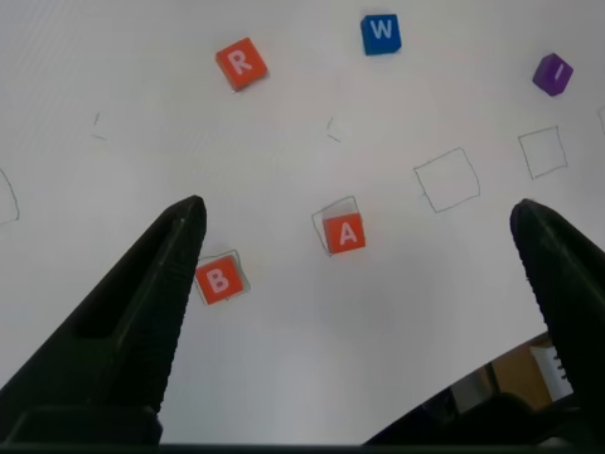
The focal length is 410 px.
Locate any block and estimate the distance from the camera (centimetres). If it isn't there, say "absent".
(344, 232), 34.3 centimeters
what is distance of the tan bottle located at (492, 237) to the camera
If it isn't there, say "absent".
absent
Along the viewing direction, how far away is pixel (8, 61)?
30.2 centimeters
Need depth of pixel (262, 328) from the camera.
34.3 centimeters
